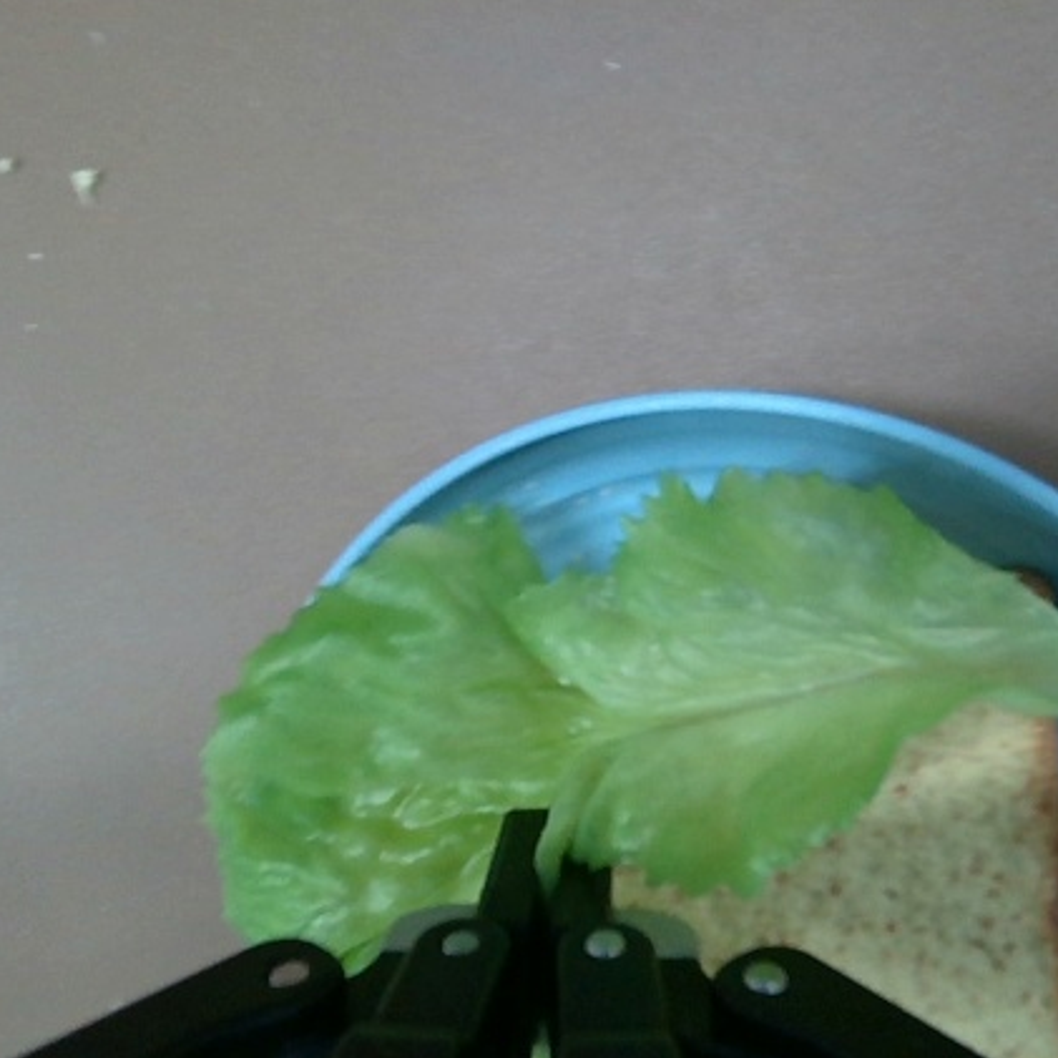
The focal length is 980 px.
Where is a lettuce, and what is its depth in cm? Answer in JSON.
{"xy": [707, 702], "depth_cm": 14.8}
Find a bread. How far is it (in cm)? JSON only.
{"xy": [936, 903], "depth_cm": 16.4}
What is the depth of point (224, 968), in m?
0.111
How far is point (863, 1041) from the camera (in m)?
0.098
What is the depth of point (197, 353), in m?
0.224
